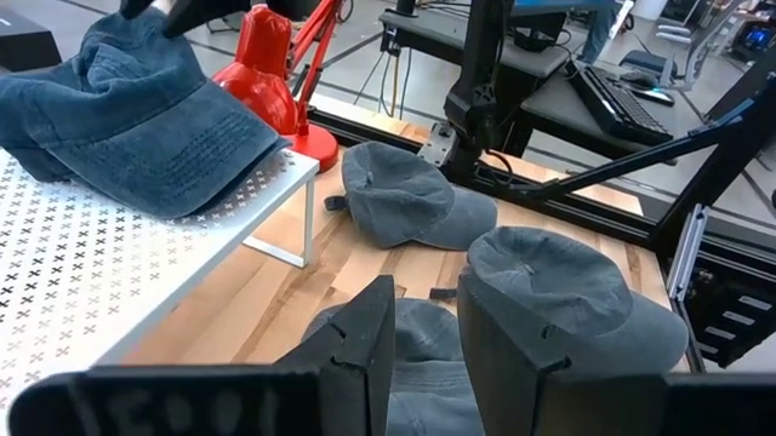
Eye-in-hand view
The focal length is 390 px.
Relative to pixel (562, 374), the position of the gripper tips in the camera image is higher.
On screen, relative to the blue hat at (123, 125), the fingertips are lower.
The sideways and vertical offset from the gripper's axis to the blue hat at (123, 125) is 21.6 cm to the left and 2.3 cm up.
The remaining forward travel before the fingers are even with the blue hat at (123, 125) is 20.6 cm.
